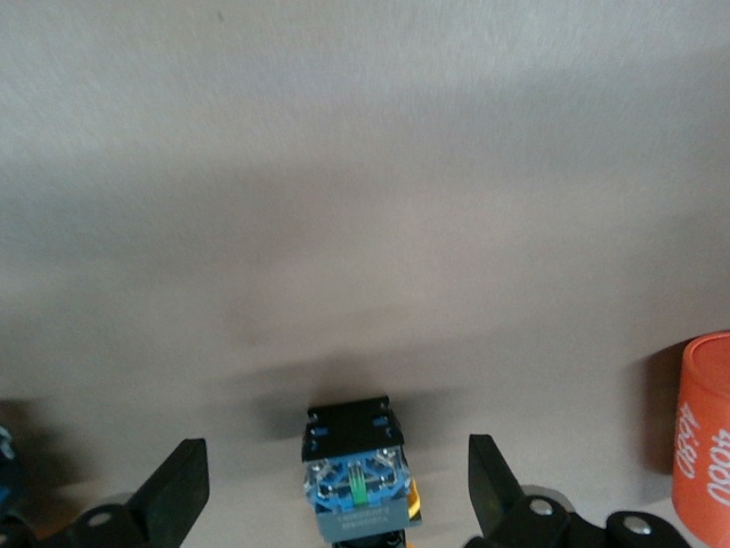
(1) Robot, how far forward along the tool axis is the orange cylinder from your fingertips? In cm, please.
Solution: ~1.1cm
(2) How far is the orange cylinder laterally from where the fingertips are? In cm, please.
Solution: 14.4cm to the right
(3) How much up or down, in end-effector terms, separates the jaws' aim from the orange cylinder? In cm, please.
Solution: 2.2cm down
